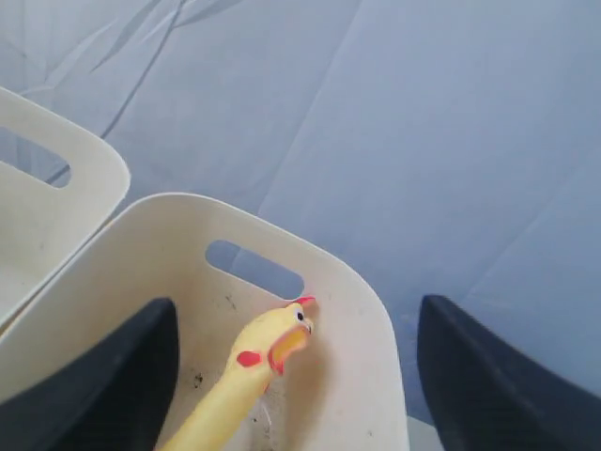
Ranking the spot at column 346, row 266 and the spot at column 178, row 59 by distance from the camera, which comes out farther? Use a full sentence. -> Of the spot at column 346, row 266 and the spot at column 178, row 59, the more distant from the viewpoint is the spot at column 178, row 59.
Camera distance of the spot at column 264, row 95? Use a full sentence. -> The spot at column 264, row 95 appears at a camera distance of 429 mm.
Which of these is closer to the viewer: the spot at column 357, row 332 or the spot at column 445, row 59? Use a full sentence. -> Depth-wise, of the spot at column 357, row 332 and the spot at column 445, row 59, the nearer is the spot at column 357, row 332.
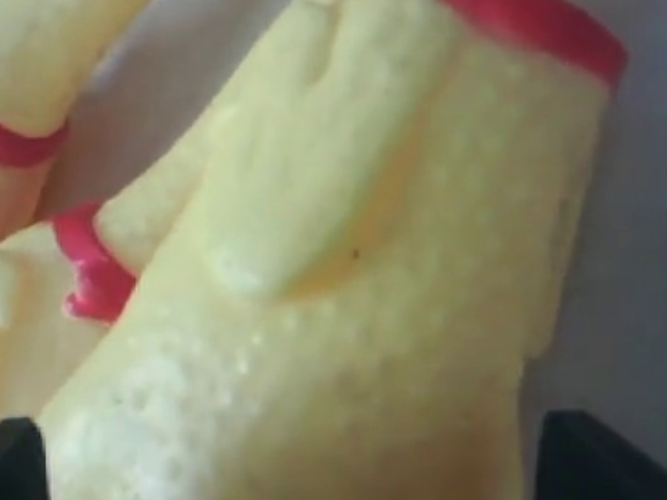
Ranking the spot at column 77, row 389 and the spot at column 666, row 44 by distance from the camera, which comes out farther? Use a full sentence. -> Of the spot at column 77, row 389 and the spot at column 666, row 44, the more distant from the viewpoint is the spot at column 666, row 44.
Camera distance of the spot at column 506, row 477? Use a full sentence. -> The spot at column 506, row 477 appears at a camera distance of 139 mm.
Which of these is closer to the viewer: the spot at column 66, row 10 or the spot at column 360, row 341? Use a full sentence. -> Depth-wise, of the spot at column 66, row 10 and the spot at column 360, row 341, the nearer is the spot at column 360, row 341.
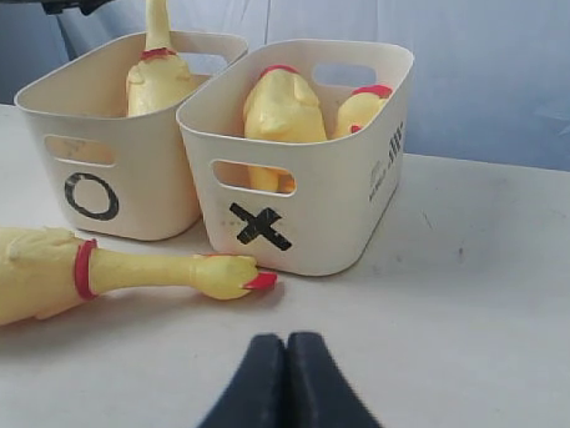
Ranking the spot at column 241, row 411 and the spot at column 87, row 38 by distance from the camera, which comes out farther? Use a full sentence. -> Of the spot at column 241, row 411 and the spot at column 87, row 38, the more distant from the viewpoint is the spot at column 87, row 38.
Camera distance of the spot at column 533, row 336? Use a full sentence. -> The spot at column 533, row 336 appears at a camera distance of 485 mm.
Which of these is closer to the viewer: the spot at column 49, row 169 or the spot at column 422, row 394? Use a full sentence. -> Depth-wise, of the spot at column 49, row 169 and the spot at column 422, row 394, the nearer is the spot at column 422, row 394.
